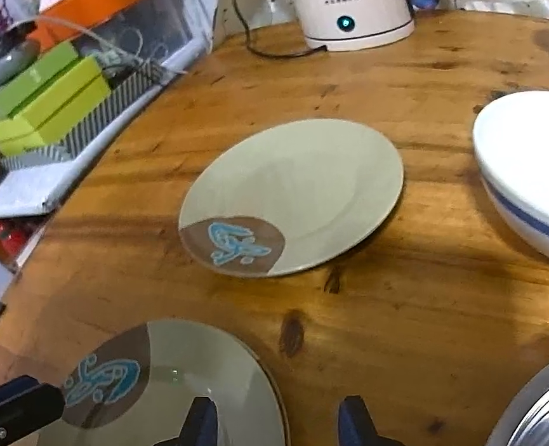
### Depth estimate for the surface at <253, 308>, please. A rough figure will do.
21 cm

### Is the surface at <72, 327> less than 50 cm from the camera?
yes

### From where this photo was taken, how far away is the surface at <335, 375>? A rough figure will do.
17 cm

